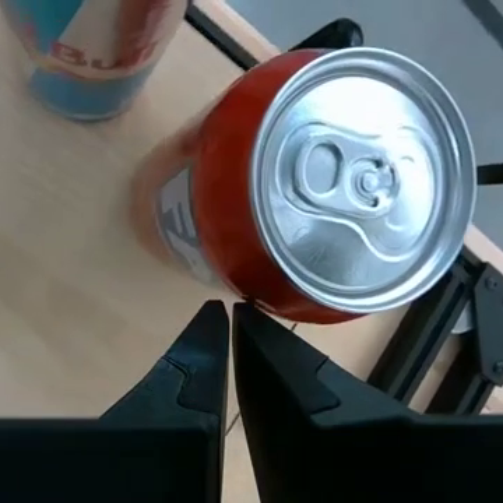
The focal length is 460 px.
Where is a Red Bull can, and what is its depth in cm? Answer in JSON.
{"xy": [94, 41], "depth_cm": 10.3}
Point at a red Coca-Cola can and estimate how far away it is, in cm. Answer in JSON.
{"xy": [305, 190], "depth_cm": 9.1}
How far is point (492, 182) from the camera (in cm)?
17.2
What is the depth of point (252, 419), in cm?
8.7
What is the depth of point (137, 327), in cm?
20.6
